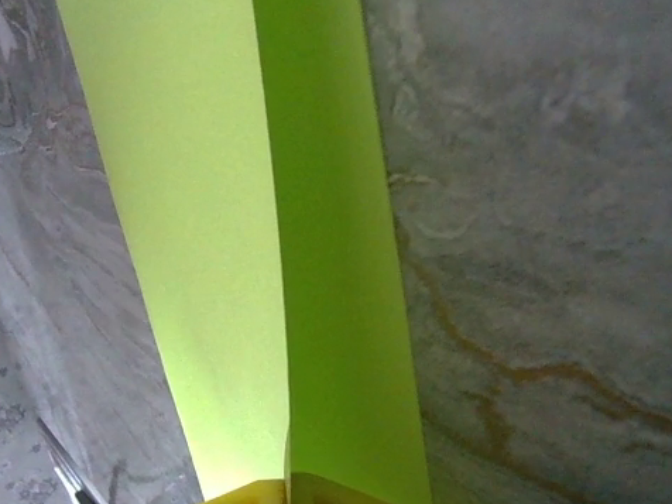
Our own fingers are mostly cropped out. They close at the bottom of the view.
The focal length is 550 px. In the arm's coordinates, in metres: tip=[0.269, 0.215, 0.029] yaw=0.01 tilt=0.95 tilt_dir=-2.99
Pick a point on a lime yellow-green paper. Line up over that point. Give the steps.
Lime yellow-green paper: at (223, 67)
Where the gripper would land: (323, 479)
Error right in the picture ~ -0.029 m
Error up in the picture ~ 0.064 m
Picture right, in the arm's axes = (cos(yaw), sin(yaw)) = (cos(0.01), sin(0.01)) = (1.000, 0.010)
Picture up, in the arm's axes = (-sin(yaw), cos(yaw)) = (-0.010, 1.000)
Move = error right * picture right + error up * picture up = -0.029 * (1.000, 0.010) + 0.064 * (-0.010, 1.000) = (-0.030, 0.064) m
New position = tip + move = (0.269, 0.215) + (-0.030, 0.064) = (0.239, 0.279) m
Distance to move = sqrt((-0.030)**2 + 0.064**2) = 0.071 m
Lined up before the move (within 0.02 m)? 0.071 >= 0.02, so no
